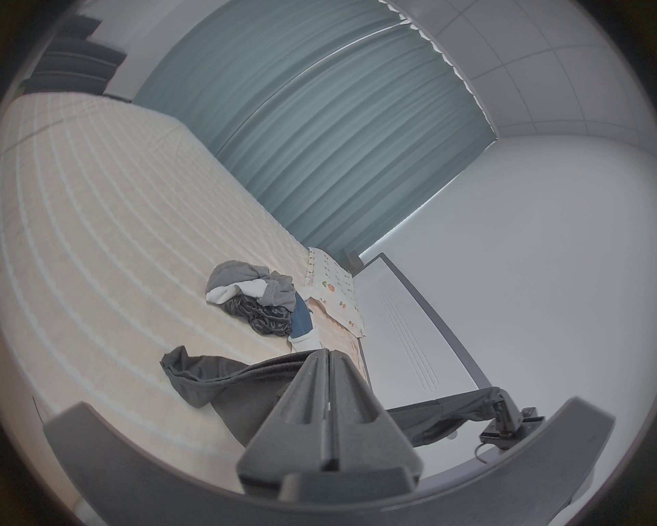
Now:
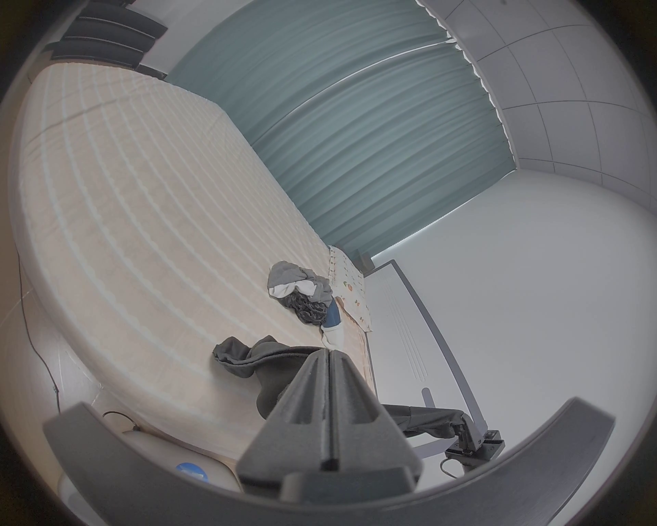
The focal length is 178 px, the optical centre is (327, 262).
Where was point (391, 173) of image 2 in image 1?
[365, 162]
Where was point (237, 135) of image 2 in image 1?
[196, 144]
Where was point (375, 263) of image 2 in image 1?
[363, 260]
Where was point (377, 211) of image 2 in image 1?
[357, 204]
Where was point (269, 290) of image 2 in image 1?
[206, 295]
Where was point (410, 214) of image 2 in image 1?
[393, 202]
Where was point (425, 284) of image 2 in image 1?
[420, 272]
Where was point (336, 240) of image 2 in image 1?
[319, 242]
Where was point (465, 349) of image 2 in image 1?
[481, 340]
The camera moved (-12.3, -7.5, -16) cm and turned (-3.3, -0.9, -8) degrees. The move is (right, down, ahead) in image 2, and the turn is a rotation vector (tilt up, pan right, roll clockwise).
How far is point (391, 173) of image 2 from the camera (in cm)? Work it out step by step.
Match in image 1: (365, 162)
Lens distortion: too large to triangulate
Depth by eye ~ 157.6 cm
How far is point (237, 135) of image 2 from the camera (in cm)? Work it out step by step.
Match in image 1: (196, 144)
Lens distortion: too large to triangulate
Depth by eye ~ 105.8 cm
